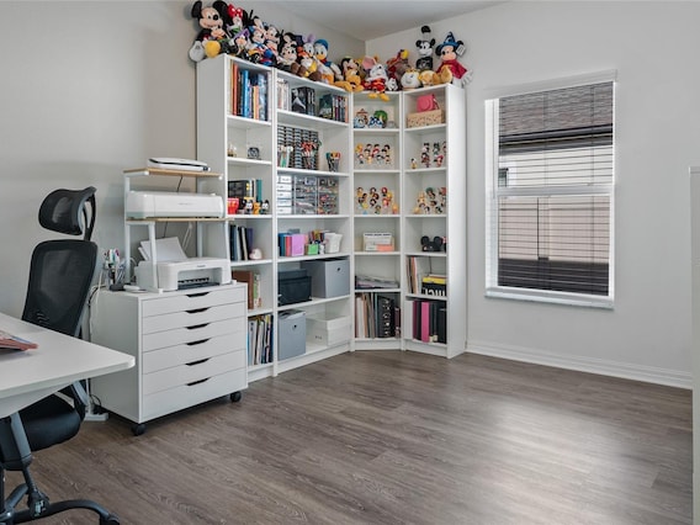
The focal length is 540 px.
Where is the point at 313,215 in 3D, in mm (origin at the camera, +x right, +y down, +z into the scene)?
(-278, -362, 4119)

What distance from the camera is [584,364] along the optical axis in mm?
3836

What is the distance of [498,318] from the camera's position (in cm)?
426

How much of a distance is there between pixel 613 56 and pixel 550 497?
2928 mm

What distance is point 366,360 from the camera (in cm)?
413

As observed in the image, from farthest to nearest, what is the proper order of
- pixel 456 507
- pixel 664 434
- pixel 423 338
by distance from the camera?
pixel 423 338, pixel 664 434, pixel 456 507

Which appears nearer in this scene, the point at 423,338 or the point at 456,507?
the point at 456,507

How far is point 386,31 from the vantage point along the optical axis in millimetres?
4691

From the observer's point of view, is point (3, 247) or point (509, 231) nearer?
point (3, 247)

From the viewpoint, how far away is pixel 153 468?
235cm

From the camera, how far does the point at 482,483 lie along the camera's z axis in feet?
7.30

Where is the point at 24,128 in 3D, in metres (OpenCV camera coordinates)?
(-1.68, -0.69, 2.78)

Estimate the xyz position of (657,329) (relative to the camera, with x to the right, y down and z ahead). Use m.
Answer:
(2.01, 0.44, 3.55)

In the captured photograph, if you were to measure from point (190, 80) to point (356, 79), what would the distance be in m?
1.39

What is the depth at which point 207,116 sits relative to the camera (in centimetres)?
347

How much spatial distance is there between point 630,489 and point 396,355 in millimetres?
2253

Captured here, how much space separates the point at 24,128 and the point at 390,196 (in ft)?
8.75

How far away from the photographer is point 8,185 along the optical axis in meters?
2.73

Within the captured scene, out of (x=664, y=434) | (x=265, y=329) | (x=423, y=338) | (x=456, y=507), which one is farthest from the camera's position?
(x=423, y=338)

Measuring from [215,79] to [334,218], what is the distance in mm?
1486

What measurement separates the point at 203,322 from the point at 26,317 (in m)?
1.07

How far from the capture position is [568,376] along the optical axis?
12.2ft

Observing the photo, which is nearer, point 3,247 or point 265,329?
point 3,247
